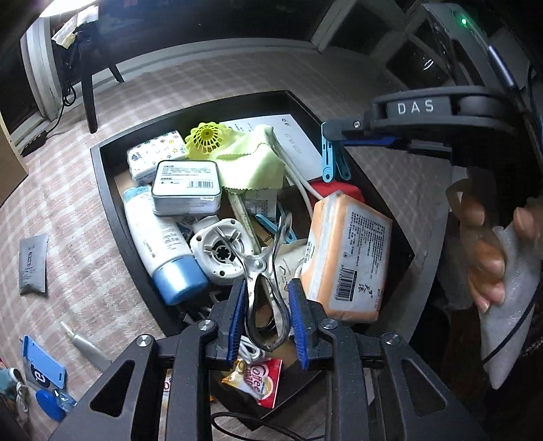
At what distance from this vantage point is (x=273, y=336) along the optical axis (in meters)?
0.204

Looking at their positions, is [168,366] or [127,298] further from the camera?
[127,298]

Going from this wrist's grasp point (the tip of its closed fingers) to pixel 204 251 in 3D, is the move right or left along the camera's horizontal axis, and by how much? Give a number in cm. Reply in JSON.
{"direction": "left", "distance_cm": 5.9}

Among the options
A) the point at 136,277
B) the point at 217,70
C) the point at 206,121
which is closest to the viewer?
the point at 136,277

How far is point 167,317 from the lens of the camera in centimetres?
16.3

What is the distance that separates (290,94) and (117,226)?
1.172ft

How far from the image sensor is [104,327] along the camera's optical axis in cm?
17.0

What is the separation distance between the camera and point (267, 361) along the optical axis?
0.195 meters

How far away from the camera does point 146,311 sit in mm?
198

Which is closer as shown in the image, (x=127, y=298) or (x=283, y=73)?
(x=127, y=298)

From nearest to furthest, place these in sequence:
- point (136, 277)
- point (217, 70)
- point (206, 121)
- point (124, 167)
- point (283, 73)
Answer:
point (136, 277) < point (124, 167) < point (206, 121) < point (217, 70) < point (283, 73)

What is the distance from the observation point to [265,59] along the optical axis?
0.471 metres

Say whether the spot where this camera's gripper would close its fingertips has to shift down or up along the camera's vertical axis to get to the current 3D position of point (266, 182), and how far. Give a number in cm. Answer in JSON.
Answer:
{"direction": "up", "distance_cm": 8.3}

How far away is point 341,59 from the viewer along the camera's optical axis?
0.715 meters

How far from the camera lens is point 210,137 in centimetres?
24.0

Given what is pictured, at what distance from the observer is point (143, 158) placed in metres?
0.221

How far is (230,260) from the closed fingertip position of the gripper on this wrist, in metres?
0.076

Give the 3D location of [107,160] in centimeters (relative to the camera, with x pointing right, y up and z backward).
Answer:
(-22.2, 9.3, -21.5)

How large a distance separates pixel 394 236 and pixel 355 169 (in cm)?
12.9

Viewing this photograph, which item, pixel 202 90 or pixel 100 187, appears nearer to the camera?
pixel 100 187

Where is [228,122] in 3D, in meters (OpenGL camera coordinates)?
(-0.059, 0.155, -0.275)

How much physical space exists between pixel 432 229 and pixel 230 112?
1.835 feet

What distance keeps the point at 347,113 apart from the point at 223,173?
0.442 m

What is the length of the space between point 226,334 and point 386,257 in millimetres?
192

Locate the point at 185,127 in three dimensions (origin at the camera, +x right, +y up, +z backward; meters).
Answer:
(-0.124, 0.150, -0.268)

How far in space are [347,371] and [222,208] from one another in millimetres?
208

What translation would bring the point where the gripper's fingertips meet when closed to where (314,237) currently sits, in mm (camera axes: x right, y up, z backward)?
(47, 25, -81)
